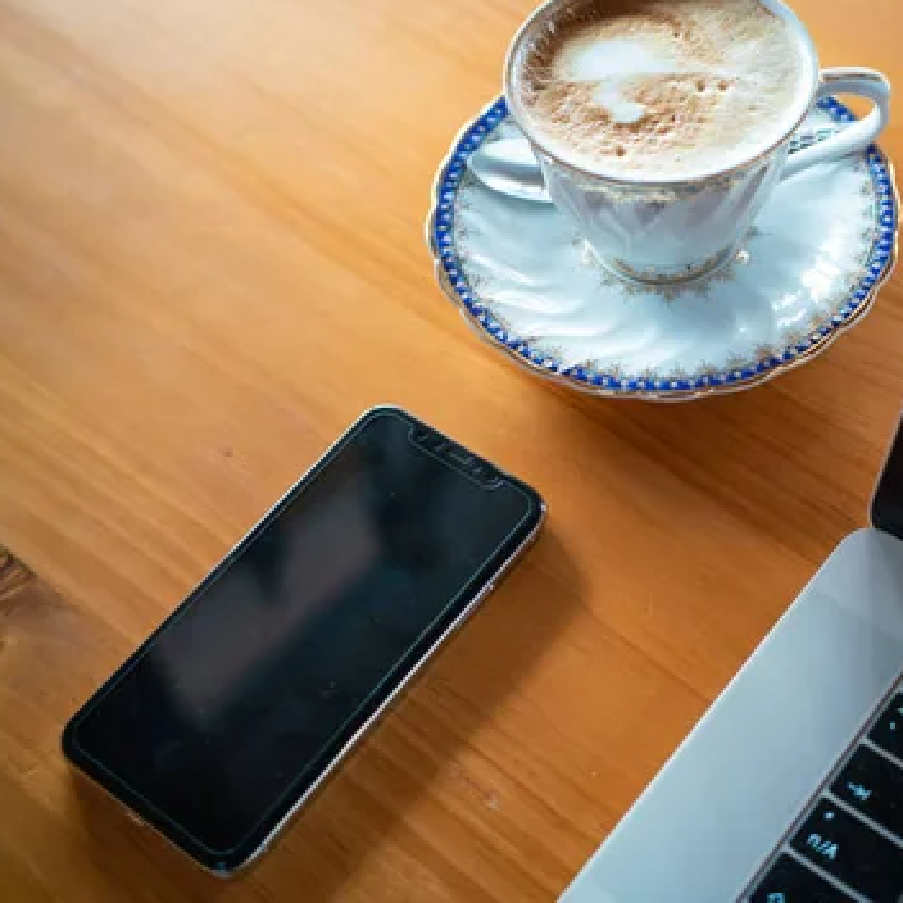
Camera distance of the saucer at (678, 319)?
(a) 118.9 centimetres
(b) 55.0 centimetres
b
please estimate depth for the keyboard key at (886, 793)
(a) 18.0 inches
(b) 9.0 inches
a
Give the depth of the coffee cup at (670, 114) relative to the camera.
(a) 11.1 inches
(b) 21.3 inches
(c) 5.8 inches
b
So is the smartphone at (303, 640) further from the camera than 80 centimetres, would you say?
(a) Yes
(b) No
b
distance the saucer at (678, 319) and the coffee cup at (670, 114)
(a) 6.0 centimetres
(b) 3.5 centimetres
a
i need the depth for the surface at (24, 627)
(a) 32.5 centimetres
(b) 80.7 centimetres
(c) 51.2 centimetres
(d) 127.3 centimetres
c
